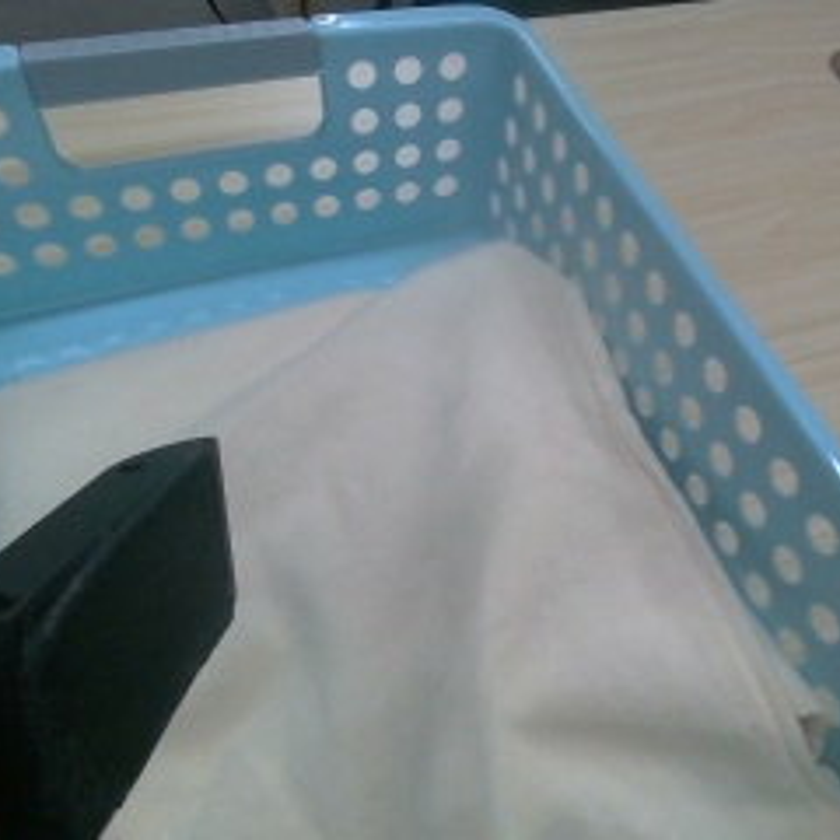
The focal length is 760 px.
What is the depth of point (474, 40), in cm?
24.2
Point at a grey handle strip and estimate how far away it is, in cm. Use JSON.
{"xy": [176, 61], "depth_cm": 21.4}
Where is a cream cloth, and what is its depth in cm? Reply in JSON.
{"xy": [491, 673], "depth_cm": 18.3}
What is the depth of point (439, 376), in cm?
21.3
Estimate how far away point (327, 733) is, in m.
0.16
